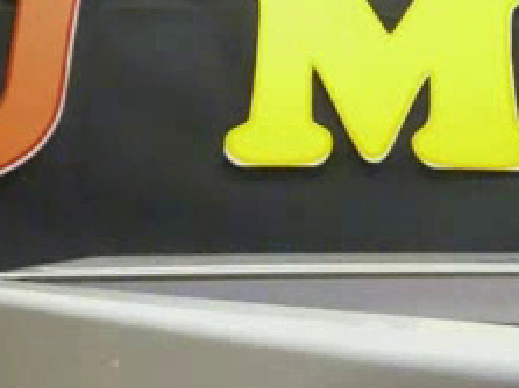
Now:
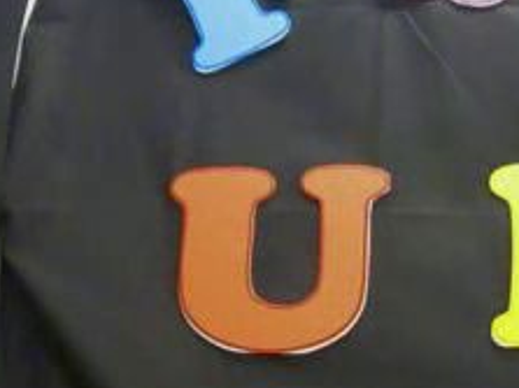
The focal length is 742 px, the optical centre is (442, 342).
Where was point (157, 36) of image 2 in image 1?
out of view
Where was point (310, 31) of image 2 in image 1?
out of view
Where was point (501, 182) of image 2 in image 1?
out of view
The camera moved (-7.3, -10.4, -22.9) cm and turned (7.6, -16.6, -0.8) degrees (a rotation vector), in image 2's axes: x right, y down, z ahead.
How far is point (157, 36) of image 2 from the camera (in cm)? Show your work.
In image 1: out of view, so can't triangulate
Estimated depth ≈ 99.7 cm
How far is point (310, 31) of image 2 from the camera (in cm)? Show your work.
In image 1: out of view, so can't triangulate
Estimated depth ≈ 101.6 cm
